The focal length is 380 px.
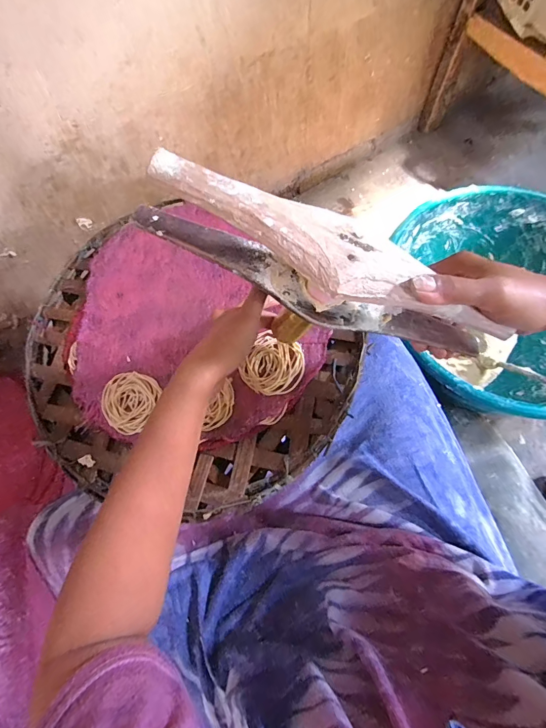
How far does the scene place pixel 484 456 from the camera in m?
0.599

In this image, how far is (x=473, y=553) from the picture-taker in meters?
0.427

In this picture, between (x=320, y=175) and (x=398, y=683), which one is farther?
(x=320, y=175)

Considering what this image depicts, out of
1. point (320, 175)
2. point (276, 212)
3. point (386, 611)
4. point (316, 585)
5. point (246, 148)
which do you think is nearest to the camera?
point (276, 212)

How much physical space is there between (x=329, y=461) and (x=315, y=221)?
0.342m

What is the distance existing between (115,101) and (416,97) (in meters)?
0.724

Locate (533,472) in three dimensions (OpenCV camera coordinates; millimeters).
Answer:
(447, 186, 649)

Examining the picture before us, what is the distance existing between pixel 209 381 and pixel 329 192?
79.4 centimetres

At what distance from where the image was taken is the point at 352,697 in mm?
257

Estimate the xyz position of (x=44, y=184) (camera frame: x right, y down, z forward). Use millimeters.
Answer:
(-361, -283, 598)

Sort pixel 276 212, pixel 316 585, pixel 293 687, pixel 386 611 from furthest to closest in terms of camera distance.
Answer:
1. pixel 316 585
2. pixel 386 611
3. pixel 293 687
4. pixel 276 212

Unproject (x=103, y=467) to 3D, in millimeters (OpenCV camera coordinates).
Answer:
(-187, 115, 418)

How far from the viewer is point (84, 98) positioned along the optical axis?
537 mm

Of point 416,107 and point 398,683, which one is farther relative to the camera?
point 416,107

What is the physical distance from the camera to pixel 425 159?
3.209 ft

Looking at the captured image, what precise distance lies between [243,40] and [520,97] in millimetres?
775

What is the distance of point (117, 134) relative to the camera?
597 millimetres

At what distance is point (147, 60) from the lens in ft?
1.797

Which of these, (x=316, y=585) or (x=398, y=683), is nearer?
(x=398, y=683)

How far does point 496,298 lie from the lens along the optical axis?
0.879 ft

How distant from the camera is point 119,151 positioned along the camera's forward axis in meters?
0.619

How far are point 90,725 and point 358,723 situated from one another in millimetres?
159

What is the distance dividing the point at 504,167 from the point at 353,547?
98.7 cm
